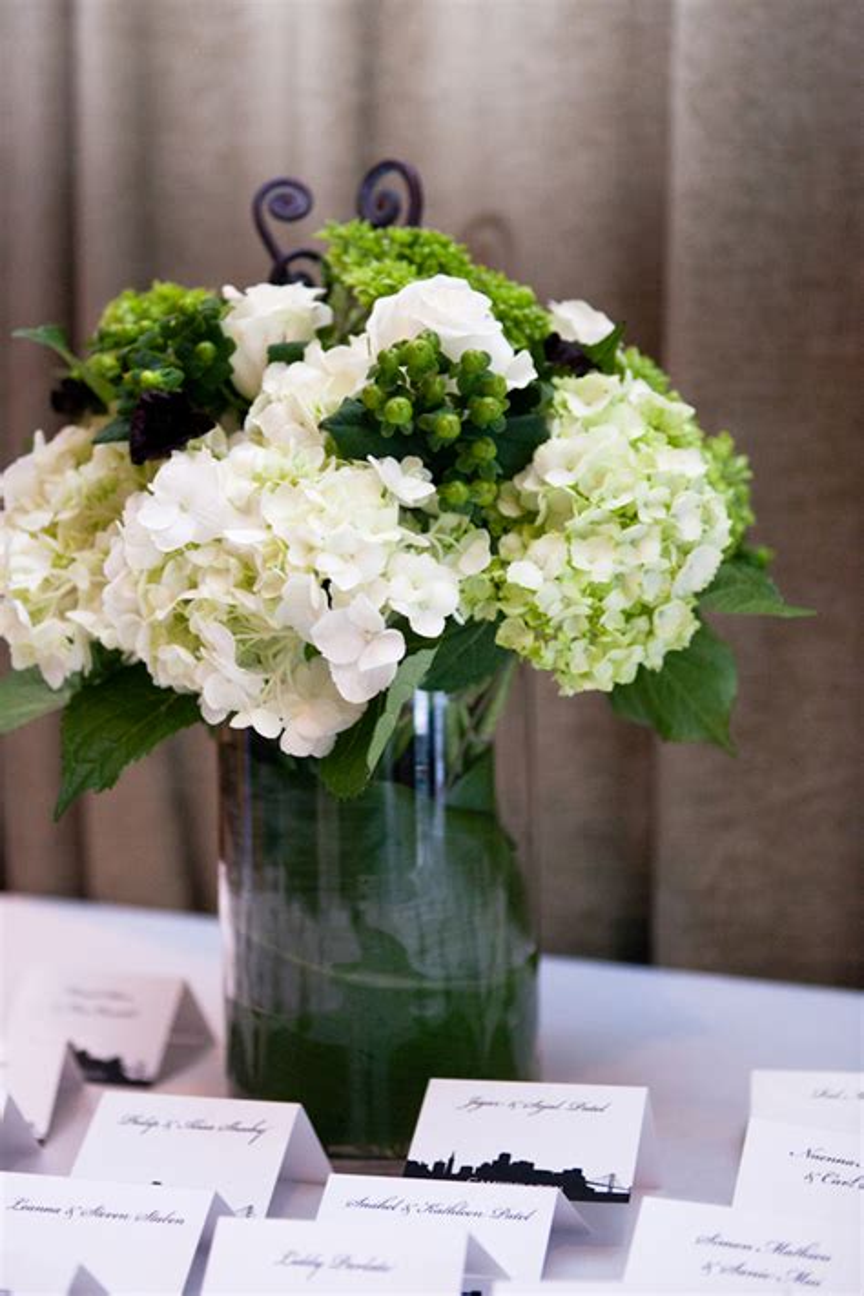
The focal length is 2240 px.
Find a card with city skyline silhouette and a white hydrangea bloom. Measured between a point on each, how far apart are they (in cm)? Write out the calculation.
Card with city skyline silhouette: at (538, 1138), depth ~ 85.9 cm
White hydrangea bloom: at (279, 582), depth ~ 79.3 cm
Gap across the image ~ 23.1 cm
Depth gap = 85.9 - 79.3 = 6.6 cm
Total distance = sqrt(gap across the image**2 + depth gap**2) = sqrt(23.1**2 + 6.6**2) = 24.0 cm
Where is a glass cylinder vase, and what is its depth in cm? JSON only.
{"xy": [376, 925], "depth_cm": 89.1}
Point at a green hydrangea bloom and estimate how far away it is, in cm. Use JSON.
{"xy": [423, 261], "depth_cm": 88.4}
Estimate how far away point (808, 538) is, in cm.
114.8
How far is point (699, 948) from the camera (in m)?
1.19
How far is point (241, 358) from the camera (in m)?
0.88
